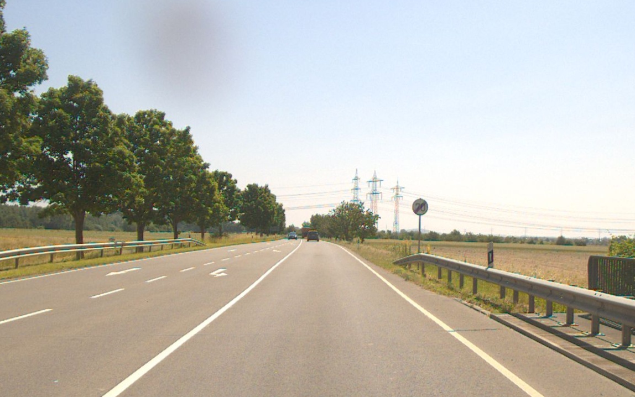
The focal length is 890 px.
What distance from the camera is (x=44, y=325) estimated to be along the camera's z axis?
46.1ft

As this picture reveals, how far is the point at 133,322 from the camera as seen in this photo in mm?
14598

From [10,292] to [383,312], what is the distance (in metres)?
9.92

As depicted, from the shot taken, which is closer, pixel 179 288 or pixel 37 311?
pixel 37 311

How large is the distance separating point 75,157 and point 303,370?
40.0 meters

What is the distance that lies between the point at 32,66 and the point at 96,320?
64.0ft

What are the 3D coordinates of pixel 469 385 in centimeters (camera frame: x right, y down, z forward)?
(147, 173, 858)

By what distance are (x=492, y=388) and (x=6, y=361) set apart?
17.7ft

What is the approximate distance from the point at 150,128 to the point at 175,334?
168 ft

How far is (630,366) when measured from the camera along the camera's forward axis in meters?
9.37

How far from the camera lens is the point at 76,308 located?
17303 millimetres

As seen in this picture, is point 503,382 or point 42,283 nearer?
point 503,382

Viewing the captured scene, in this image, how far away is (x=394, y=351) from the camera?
10968 millimetres

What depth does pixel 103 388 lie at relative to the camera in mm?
8406

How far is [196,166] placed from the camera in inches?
3100

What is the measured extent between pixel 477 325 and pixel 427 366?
460cm

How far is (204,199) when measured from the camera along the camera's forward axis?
8004 cm

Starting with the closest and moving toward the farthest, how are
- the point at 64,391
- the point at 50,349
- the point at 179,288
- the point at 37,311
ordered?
the point at 64,391 → the point at 50,349 → the point at 37,311 → the point at 179,288

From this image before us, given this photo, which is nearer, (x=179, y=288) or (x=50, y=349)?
(x=50, y=349)

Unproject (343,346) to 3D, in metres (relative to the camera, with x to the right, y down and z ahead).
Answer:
(0.33, 1.84, 11.53)

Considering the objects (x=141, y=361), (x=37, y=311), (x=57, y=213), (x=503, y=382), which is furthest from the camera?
(x=57, y=213)

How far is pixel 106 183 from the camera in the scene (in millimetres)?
48091

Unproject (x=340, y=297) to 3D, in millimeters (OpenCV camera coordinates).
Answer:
(527, 2153, 20399)
